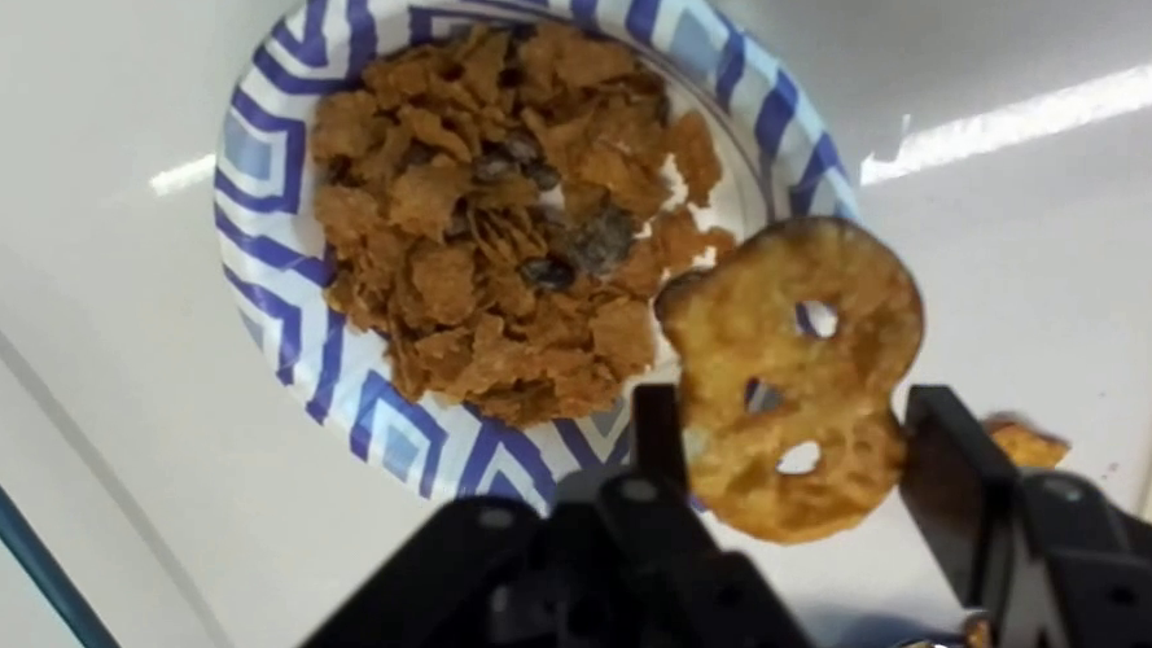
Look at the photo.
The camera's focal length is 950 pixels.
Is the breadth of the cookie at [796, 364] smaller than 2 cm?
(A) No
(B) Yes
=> (A) No
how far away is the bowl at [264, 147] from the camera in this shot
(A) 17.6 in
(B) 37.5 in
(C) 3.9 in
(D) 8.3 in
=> (D) 8.3 in
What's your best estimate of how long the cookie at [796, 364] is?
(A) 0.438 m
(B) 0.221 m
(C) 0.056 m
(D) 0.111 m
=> (C) 0.056 m
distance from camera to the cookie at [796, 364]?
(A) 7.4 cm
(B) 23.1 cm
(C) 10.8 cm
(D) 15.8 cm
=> (D) 15.8 cm
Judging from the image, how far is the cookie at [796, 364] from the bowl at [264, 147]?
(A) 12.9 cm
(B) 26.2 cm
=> (A) 12.9 cm
